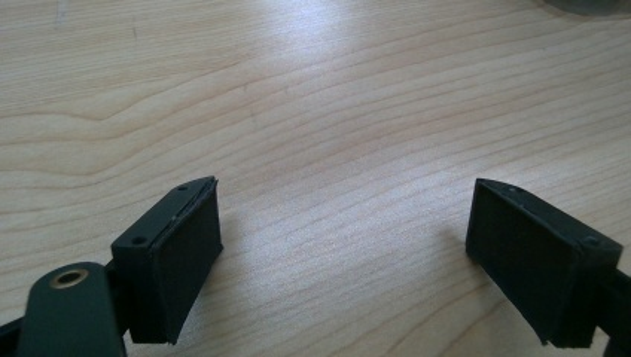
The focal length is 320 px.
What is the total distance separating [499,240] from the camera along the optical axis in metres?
0.07

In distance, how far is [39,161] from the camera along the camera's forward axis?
11.7cm

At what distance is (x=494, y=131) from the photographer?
0.12 m

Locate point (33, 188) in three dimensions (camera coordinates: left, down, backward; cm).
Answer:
(9.9, 0.3, -11.2)

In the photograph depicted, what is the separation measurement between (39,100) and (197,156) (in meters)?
0.07

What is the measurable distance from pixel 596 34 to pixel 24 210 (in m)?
0.24

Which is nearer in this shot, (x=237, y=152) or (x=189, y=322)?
(x=189, y=322)

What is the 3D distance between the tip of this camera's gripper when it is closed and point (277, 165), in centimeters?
2.6

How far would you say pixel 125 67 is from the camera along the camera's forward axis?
139mm

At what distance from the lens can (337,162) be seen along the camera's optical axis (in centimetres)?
11.7

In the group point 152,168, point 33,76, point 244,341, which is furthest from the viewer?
point 33,76

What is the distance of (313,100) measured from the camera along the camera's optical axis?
13.1 cm

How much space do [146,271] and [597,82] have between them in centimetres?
17.9

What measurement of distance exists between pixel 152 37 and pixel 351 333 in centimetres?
15.0

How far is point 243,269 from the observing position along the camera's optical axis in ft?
0.33

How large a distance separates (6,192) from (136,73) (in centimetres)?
6.4

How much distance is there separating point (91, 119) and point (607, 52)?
0.22 m

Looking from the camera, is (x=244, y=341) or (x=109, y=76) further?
(x=109, y=76)

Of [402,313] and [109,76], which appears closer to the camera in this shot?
[402,313]

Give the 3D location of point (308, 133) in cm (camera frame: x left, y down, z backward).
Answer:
(0.3, -1.7, -12.3)

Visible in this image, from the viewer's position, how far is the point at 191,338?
9.0cm

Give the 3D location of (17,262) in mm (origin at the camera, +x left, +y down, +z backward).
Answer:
(93, 26, -100)

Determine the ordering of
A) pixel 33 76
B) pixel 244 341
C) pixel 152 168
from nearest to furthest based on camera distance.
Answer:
pixel 244 341 → pixel 152 168 → pixel 33 76

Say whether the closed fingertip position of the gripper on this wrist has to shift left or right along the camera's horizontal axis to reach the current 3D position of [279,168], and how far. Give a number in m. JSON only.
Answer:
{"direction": "left", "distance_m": 0.023}

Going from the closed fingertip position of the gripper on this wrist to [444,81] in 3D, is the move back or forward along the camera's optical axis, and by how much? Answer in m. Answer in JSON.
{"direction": "forward", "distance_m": 0.023}

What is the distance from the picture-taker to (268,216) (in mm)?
108

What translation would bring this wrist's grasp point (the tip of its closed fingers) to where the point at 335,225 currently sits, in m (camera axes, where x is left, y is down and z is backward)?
(0.003, 0.008, 0.007)
